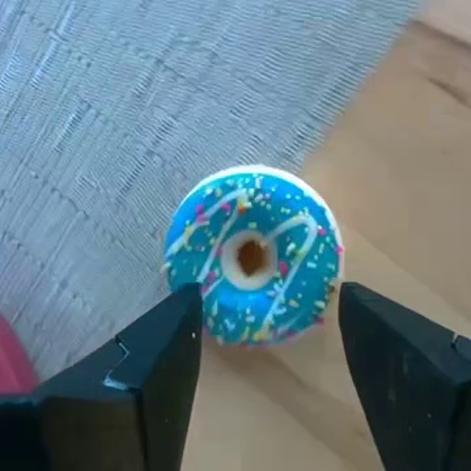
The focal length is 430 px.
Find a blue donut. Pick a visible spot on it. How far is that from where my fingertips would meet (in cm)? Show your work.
Where the fingertips would meet: pixel (280, 308), depth ≈ 10.9 cm
Blue donut: pixel (254, 272), depth ≈ 11.4 cm
Forward = object depth - fingertip depth = 11.4 - 10.9 = 0.5 cm
Right of the fingertips ≈ -0.7 cm
Down from the fingertips ≈ -0.9 cm
Straight-line distance = √(forward² + right² + down²) = √(0.5² + (-0.7)² + (-0.9)²) = 1.2 cm
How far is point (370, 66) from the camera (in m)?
0.117
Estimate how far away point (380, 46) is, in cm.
11.6
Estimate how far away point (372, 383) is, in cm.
8.8
